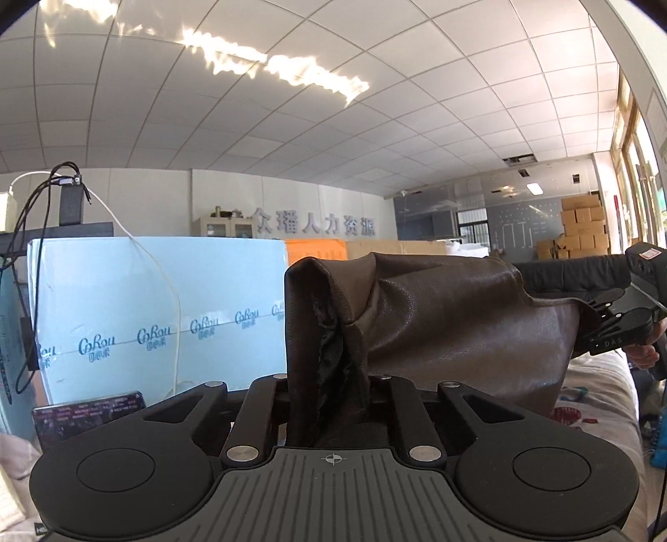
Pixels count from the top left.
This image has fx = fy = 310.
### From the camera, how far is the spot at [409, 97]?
262.6 cm.

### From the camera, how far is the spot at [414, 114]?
299.1 cm.

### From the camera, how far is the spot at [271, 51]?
179.2 cm.

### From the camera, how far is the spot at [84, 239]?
28.9 cm.

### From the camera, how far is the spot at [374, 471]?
5.4 cm.

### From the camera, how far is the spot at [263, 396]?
8.7 cm.

